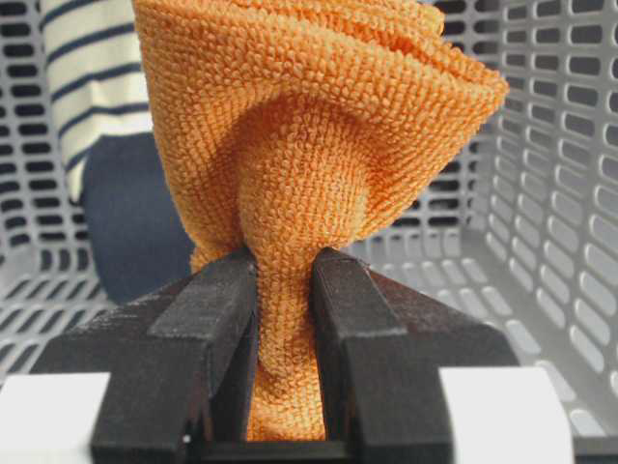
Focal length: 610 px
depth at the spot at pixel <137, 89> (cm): 31.7
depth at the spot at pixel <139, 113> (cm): 32.0
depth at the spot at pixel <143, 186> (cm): 32.6
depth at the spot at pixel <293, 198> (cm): 13.7
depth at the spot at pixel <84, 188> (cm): 33.7
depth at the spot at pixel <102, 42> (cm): 31.7
